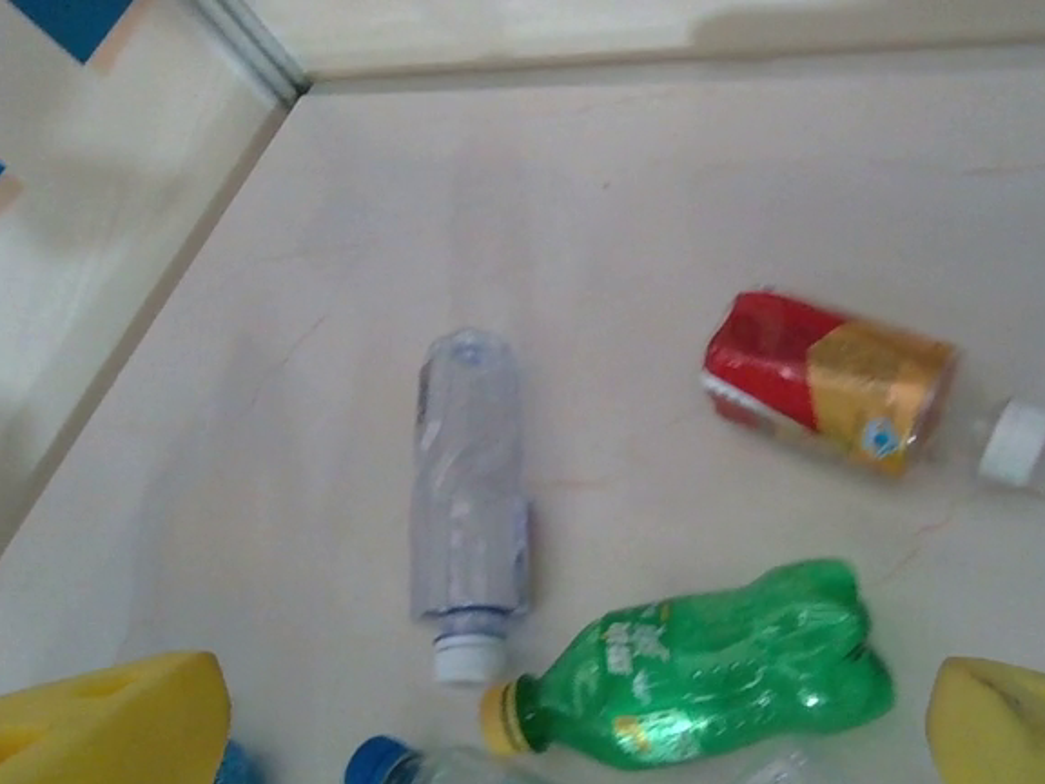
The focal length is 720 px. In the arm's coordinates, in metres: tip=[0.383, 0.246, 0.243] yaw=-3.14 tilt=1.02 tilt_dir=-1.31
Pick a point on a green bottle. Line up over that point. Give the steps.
Green bottle: at (717, 663)
Spot straight below the gripper: (776, 769)
Gap right in the image ≈ -0.016 m
Gap up in the image ≈ 0.035 m
Image right, in the arm's axes = (cos(yaw), sin(yaw)) = (cos(-3.14), sin(-3.14)) = (-1.000, -0.002)
Image up, in the arm's axes = (-sin(yaw), cos(yaw)) = (0.002, -1.000)
Move = gap right * image right + gap up * image up = -0.016 * (-1.000, -0.002) + 0.035 * (0.002, -1.000) = (0.016, -0.035) m
Goal = tip + move = (0.383, 0.246) + (0.016, -0.035) = (0.399, 0.211) m
Distance to move = sqrt(0.016^2 + (-0.035)^2) = 0.038 m
Lined up to begin with (within 0.02 m)? 0.038 >= 0.02, so no
